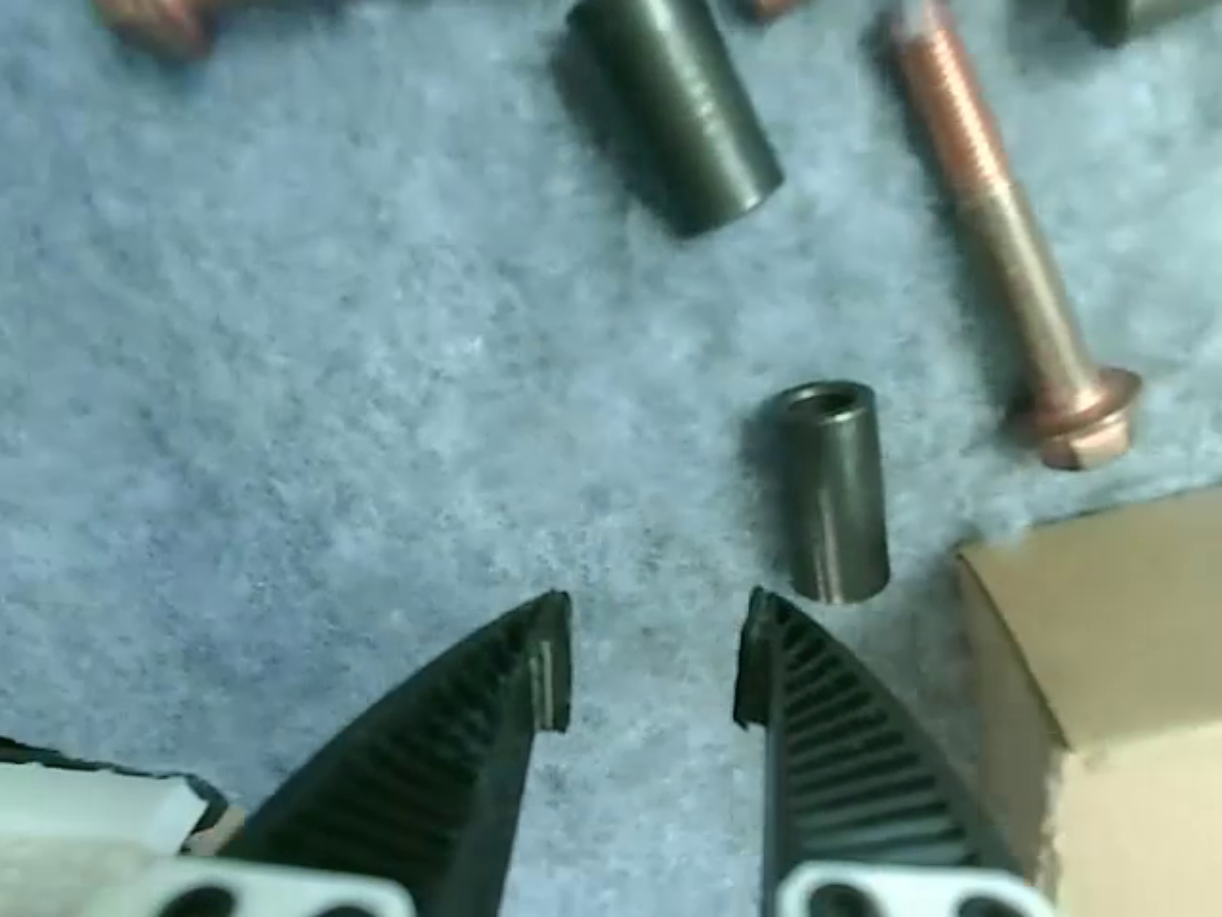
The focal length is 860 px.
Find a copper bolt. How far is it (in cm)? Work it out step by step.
Position in the image: (1079, 415)
Edges: (893, 40), (1111, 459)
Size in the image = √((1111 − 893)² + (459 − 40)²) = 472 px
Physical size ≈ 7.1 cm
Distance from the camera = focal length × physical size ÷ size in the image = 860 × 7.1 ÷ 472 = 12.9 cm
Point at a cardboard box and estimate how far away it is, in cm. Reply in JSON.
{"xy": [1096, 612], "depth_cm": 13.0}
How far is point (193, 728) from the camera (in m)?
0.182
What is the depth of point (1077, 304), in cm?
13.9
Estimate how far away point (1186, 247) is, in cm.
13.5
